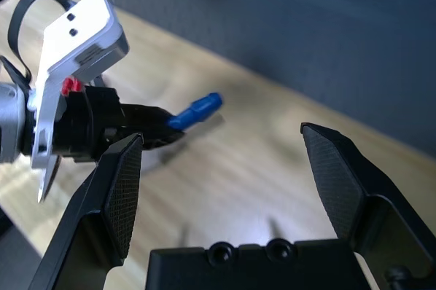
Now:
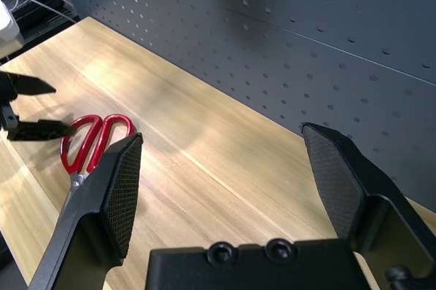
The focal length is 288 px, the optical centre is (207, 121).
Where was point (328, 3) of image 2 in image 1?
out of view
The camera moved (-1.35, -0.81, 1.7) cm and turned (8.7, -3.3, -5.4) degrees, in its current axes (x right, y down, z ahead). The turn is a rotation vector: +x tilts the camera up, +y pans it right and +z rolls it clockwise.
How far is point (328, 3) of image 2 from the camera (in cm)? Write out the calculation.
Match in image 1: out of view, so can't triangulate
Depth ~ 18.8 cm
